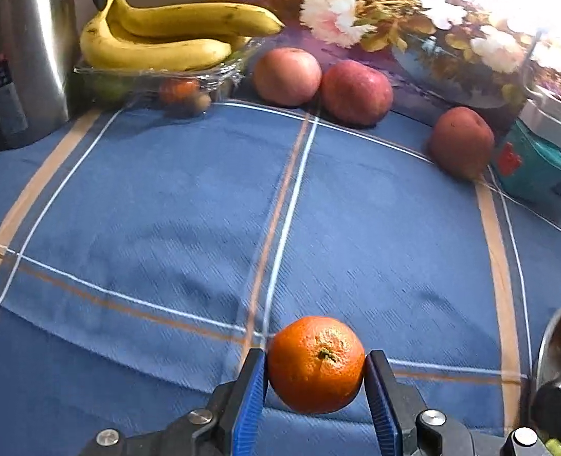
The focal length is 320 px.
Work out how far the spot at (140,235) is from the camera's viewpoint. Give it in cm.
The spot at (140,235) sits about 21.1 cm away.

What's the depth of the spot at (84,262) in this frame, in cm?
19.2 cm.

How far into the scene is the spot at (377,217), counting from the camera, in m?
Depth: 0.254 m.

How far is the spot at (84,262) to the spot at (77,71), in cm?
They're about 20.5 cm apart.

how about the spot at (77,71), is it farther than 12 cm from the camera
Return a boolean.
True

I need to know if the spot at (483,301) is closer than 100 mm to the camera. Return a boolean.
False

